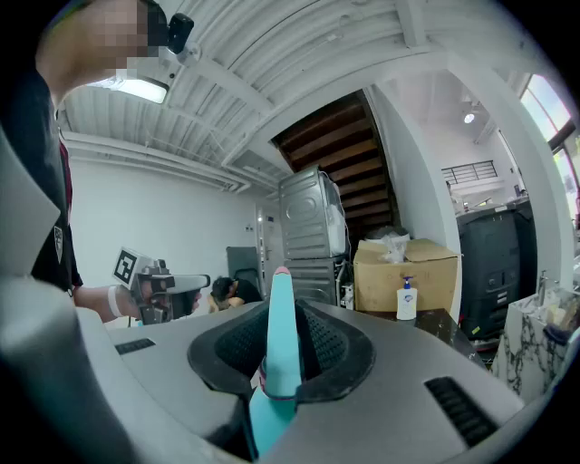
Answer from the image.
the surface at (289, 142) depth from viewpoint = 1.65 m.
closest to lens, the surface at (227, 154) or the surface at (207, 189) = The surface at (227, 154).
the surface at (207, 189) to the surface at (348, 227) dist = 2.70 m.
the surface at (399, 165) range from camera = 1.26 m.
the surface at (165, 195) distance from viewpoint = 1.59 m.
the surface at (348, 227) range from camera = 2.55 m.
